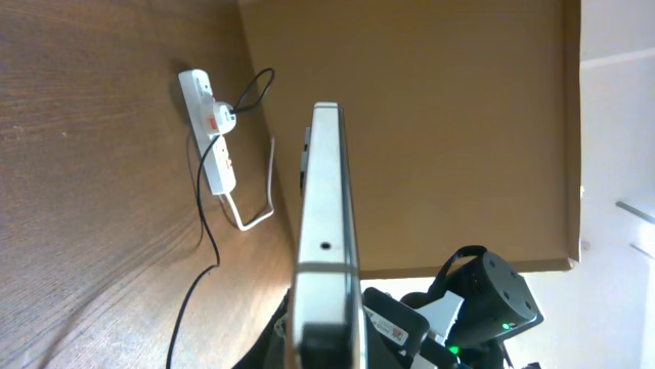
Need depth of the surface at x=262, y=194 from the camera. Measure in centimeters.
about 80.7 cm

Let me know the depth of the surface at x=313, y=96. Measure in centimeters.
about 89.1 cm

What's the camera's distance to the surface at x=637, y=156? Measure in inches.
about 88.7 in

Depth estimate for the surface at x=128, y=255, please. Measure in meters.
about 0.361 m

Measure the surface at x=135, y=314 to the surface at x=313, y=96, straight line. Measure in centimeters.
about 67.4 cm

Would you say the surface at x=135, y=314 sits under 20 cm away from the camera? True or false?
false

